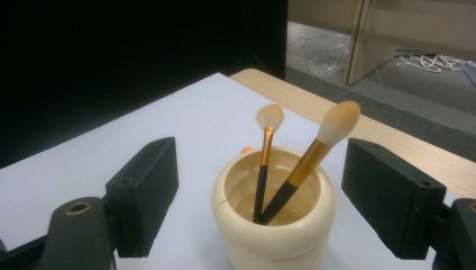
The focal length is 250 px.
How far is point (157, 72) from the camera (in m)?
0.930
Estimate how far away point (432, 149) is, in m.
0.361
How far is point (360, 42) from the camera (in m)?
1.437
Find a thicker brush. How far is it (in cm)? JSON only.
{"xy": [341, 118], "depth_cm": 17.6}
